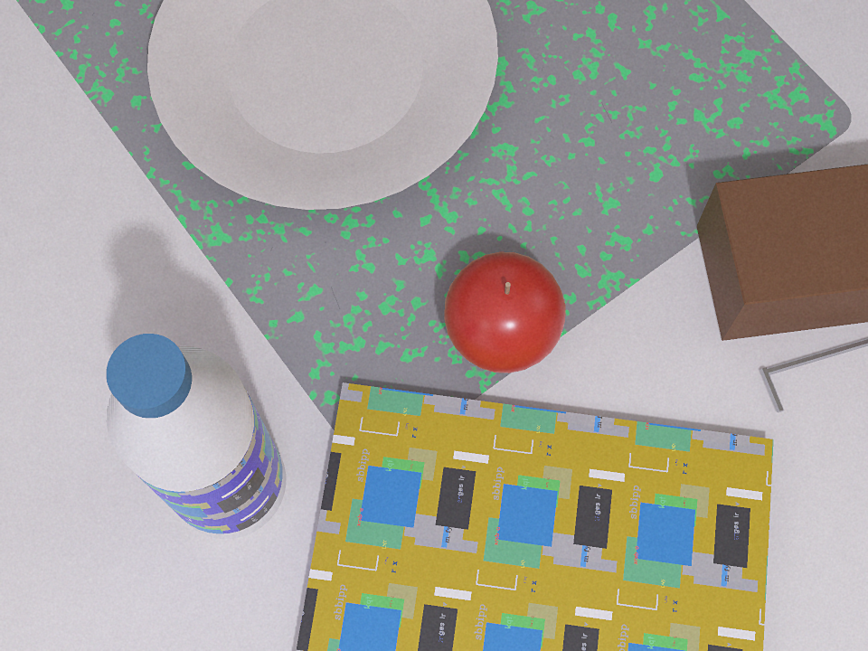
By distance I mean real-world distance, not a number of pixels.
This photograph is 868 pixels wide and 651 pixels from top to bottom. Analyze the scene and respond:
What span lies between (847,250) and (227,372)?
1.044 ft

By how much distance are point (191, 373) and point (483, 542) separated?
0.671ft

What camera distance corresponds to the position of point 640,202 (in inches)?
27.46

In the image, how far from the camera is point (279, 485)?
2.053 ft

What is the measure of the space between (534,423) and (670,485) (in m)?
0.075

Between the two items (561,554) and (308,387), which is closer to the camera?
(561,554)

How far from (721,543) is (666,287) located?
0.145 meters

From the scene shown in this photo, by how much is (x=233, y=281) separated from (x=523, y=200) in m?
0.168

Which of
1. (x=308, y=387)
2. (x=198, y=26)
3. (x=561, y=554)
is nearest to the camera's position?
(x=561, y=554)

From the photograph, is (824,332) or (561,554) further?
(824,332)

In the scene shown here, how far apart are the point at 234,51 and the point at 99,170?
10.6 centimetres

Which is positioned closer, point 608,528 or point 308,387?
point 608,528

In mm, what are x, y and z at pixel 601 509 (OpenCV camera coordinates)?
(85, 93, 626)

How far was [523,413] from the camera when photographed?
2.112 ft

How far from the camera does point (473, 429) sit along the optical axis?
2.103 feet

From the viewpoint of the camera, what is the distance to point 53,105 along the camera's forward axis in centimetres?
72.4

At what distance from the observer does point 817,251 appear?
62.6cm

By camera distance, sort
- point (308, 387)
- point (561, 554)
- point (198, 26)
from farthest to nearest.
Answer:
point (198, 26) → point (308, 387) → point (561, 554)

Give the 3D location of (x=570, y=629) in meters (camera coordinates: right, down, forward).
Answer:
(0.067, 0.149, 0.606)

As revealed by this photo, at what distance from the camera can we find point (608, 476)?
0.632 metres

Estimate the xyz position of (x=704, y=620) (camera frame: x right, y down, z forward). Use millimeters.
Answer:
(132, 144, 607)

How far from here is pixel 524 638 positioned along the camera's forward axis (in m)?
0.605

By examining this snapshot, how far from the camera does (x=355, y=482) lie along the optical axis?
24.90 inches
